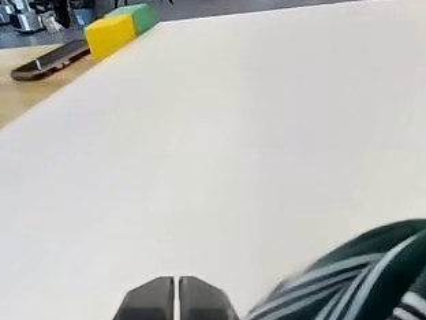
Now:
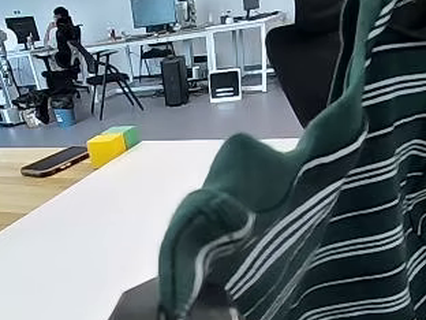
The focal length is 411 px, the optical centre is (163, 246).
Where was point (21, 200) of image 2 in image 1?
[12, 108]
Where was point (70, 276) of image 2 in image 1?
[48, 206]
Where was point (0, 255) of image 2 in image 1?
out of view
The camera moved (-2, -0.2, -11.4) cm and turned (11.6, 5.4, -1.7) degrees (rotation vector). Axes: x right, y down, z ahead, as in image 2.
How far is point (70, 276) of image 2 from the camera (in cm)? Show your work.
Match in image 1: (48, 206)
Lens distortion: small
Without the rotation = (48, 206) rotated by (-11.6, -5.4, 1.7) degrees = (5, 285)
Parallax in x = 5 - 70 = -65 px
Pixels from centre = 5 - 163 = -158 px
Depth = (focal length · move right - pixels from centre · move ahead) / parallax = (411 · (-2) - (-158) · (-11.4)) / (-65) = (-822 - 1801.2) / (-65) = -2623.2 / (-65) = 40.4 cm
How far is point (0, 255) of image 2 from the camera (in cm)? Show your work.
Match in image 1: out of view, so can't triangulate
Estimated depth ≈ 45.8 cm
